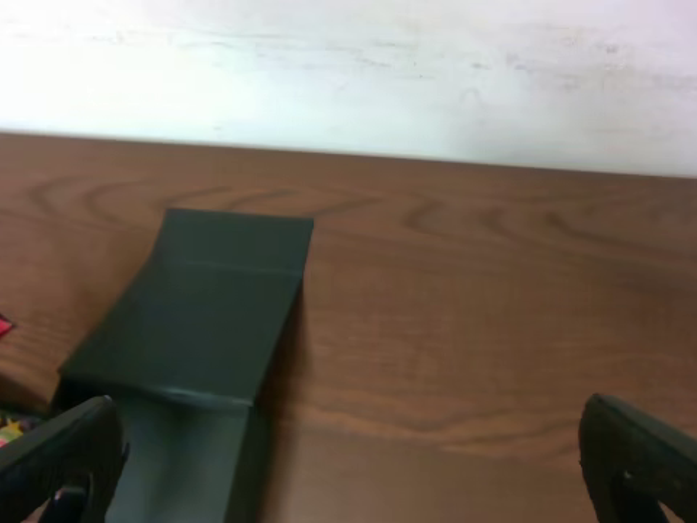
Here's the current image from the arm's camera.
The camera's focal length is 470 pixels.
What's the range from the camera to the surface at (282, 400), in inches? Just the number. 19.8
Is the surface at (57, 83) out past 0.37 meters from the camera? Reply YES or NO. YES.
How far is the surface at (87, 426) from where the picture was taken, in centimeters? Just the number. 8.3
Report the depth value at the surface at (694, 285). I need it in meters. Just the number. 0.515
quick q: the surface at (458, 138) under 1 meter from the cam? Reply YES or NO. YES.
